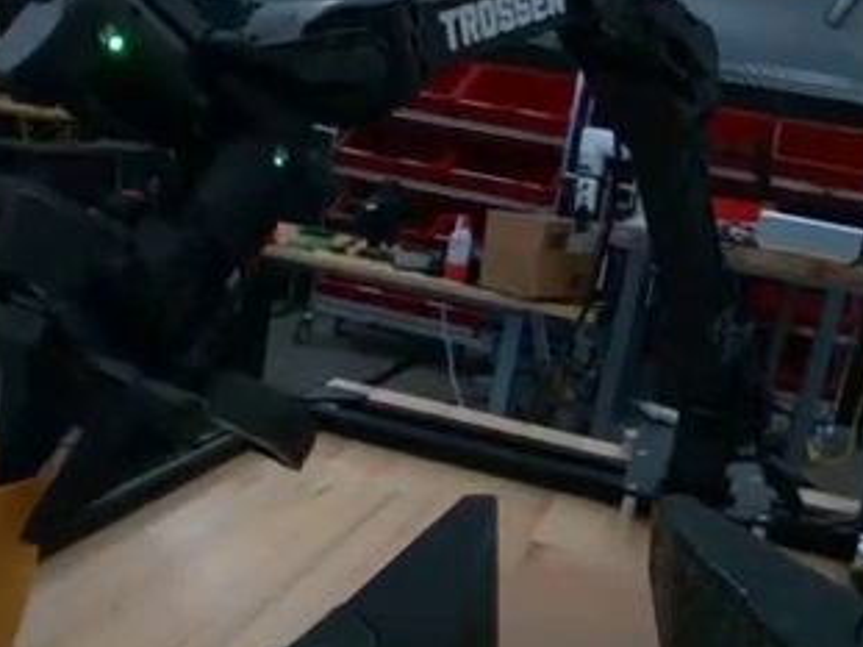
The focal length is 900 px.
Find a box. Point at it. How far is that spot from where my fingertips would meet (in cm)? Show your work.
Where the fingertips would meet: pixel (589, 544), depth ≈ 11.0 cm
Box: pixel (534, 267), depth ≈ 290.6 cm
Ahead = object depth − fingertip depth = 290.6 − 11.0 = 279.6 cm
Right of the fingertips ≈ 8.0 cm
Down from the fingertips ≈ -40.2 cm
Distance = √(ahead² + right² + down²) = √(279.6² + 8.0² + (-40.2)²) = 282.6 cm
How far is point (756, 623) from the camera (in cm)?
7.3
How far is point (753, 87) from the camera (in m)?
5.255
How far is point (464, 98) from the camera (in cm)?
500.5
